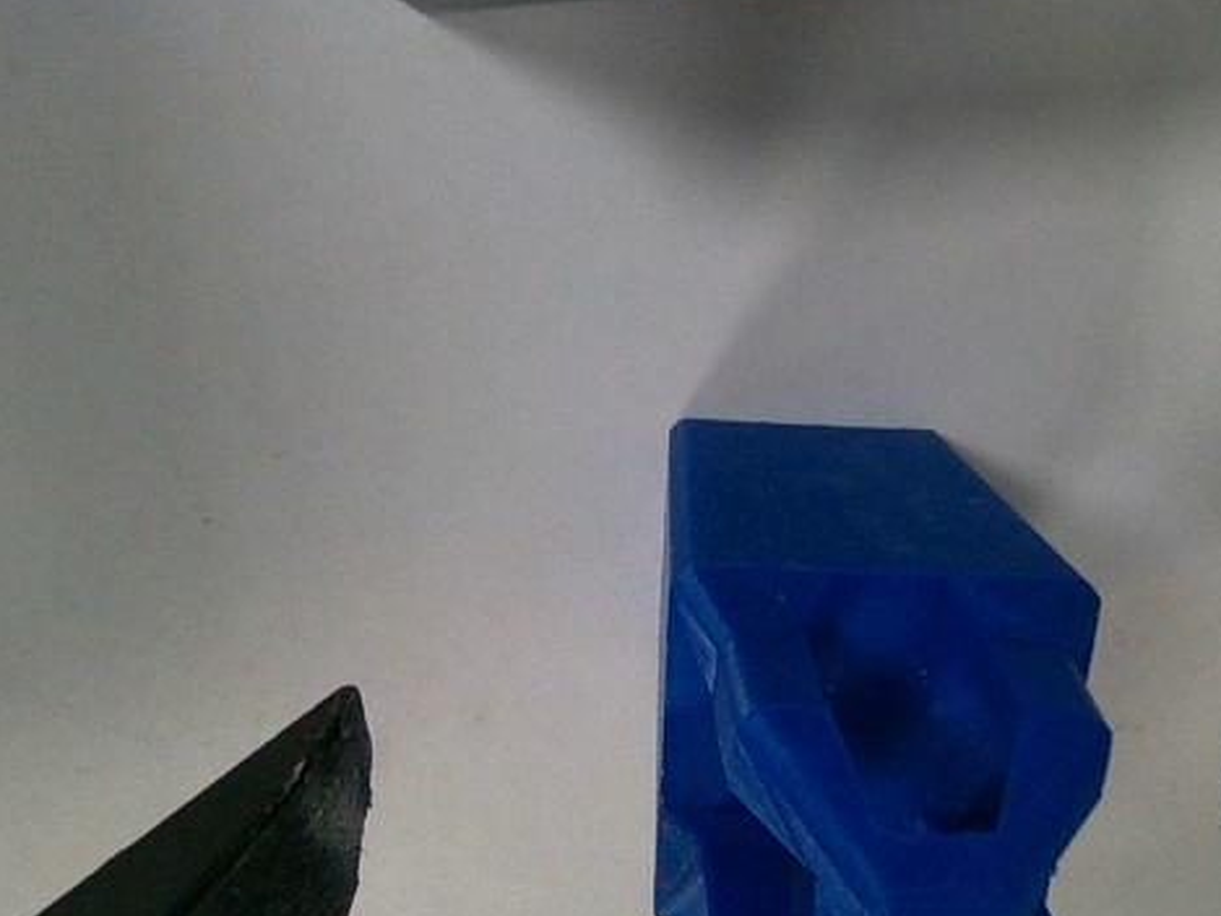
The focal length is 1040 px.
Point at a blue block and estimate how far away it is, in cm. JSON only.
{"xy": [857, 828], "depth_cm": 8.8}
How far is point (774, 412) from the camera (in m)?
0.168
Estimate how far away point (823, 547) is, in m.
0.114
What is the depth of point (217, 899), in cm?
7.3
